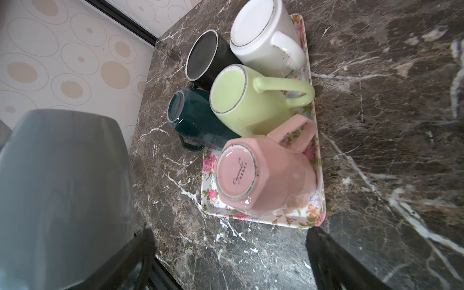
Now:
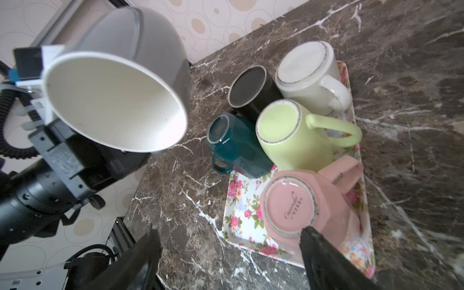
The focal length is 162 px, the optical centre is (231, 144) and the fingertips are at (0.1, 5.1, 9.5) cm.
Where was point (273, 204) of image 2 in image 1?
[223, 173]
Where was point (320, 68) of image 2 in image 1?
[269, 24]
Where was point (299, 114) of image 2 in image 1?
[245, 78]
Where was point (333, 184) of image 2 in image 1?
[280, 145]
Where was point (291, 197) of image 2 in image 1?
[238, 164]
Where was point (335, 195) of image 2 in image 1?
[279, 155]
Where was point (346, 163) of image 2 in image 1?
[295, 122]
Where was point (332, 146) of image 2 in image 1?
[289, 107]
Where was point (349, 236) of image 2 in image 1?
[305, 189]
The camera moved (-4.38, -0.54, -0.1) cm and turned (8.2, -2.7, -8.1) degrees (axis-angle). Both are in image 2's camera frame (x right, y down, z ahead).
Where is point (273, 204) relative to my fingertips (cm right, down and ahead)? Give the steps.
In image 1: (223, 173)
Lens distortion: small
With the camera's turn undone = (223, 173) rotated by (-8.2, 2.7, 8.1) degrees = (225, 197)
Disparity in x = 225 - 273 = -48 px
Pixels from centre = 225 - 231 = -6 px
Depth = (focal length * move right - pixels from centre * move ahead) / disparity = (162 * (-4.38) - (-6) * (-0.1)) / (-48) = (-709.56 - 0.6) / (-48) = -710.16 / (-48) = 14.8 cm
Right of the camera ≈ 3.8 cm
Down from the camera ≈ 5.2 cm
From the fingertips = (right, down, depth) - fingertips = (3.8, 5.2, 14.8) - (0.1, 5.1, 9.5) = (3.7, 0.1, 5.3) cm
Between the fingers? no
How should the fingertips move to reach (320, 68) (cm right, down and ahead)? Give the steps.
In image 1: (269, 24)
Lens distortion: small
With the camera's turn undone = (269, 24) rotated by (-8.2, 2.7, 8.1) degrees = (287, 62)
Disparity in x = 287 - 320 = -33 px
Pixels from centre = 287 - 231 = 56 px
Depth = (focal length * move right - pixels from centre * move ahead) / disparity = (162 * (-4.38) - 56 * (-0.1)) / (-33) = (-709.56 - (-5.6)) / (-33) = -703.96 / (-33) = 21.3 cm
Right of the camera ≈ 11.8 cm
Down from the camera ≈ -9.3 cm
From the fingertips = (right, down, depth) - fingertips = (11.8, -9.3, 21.3) - (0.1, 5.1, 9.5) = (11.7, -14.4, 11.8) cm
Between the fingers? no
